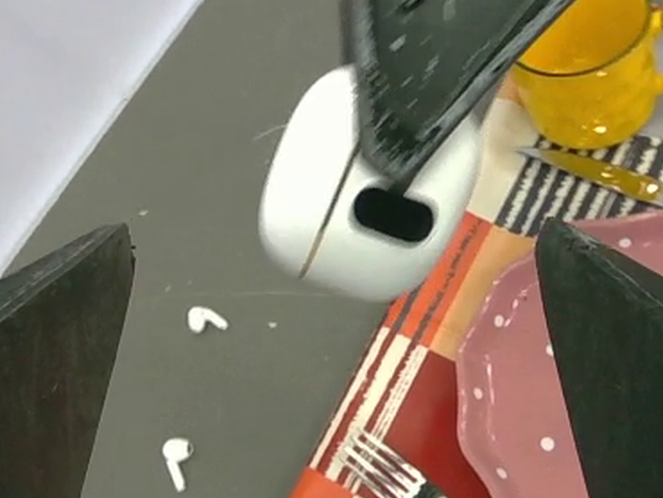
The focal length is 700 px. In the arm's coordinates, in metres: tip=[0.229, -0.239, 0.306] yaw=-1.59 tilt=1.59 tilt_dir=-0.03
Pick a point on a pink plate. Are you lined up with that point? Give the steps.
Pink plate: pixel (515, 430)
Spot straight below the gripper: (349, 261)
Gap right in the picture ≈ -0.021 m, ignoring height (the point only appears right of the landing spot because of the viewpoint)
Gap up in the picture ≈ 0.050 m, ignoring height (the point only appears below the landing spot because of the viewpoint)
Picture right, in the arm's axes = (cos(yaw), sin(yaw)) = (cos(-1.59), sin(-1.59)) = (-0.019, -1.000)
Picture up, in the arm's axes = (-sin(yaw), cos(yaw)) = (1.000, -0.019)
Move = gap right × picture right + gap up × picture up = -0.021 × (-0.019, -1.000) + 0.050 × (1.000, -0.019) = (0.050, 0.020) m
Target = tip + move = (0.229, -0.239) + (0.050, 0.020) = (0.279, -0.219) m
Distance to move = √(0.050² + 0.020²) = 0.054 m
Lined up (within 0.02 m)? 0.054 ≥ 0.02, so no
